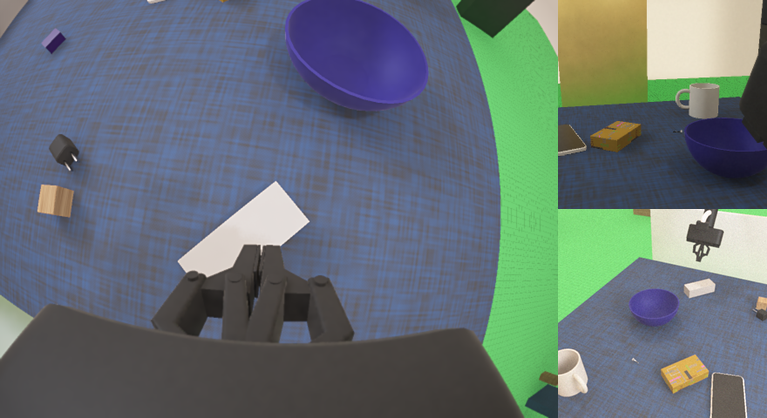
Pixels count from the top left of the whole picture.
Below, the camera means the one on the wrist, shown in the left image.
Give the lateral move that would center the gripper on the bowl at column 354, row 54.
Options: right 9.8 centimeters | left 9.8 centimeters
right 9.8 centimeters
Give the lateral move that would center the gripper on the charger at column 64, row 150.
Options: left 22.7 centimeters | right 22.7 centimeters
left 22.7 centimeters
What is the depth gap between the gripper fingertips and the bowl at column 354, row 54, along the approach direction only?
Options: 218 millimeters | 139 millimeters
218 millimeters
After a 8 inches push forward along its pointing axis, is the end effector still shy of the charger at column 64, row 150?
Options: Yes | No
No
